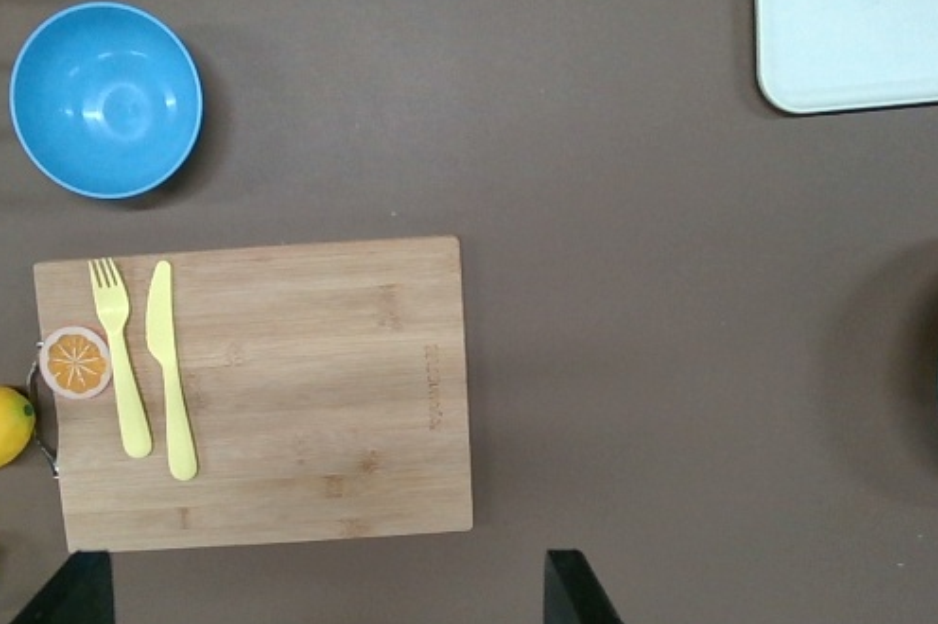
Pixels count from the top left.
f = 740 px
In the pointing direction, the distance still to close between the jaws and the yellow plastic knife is 16 in.
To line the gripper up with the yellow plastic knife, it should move 6 in left and 0 in up.
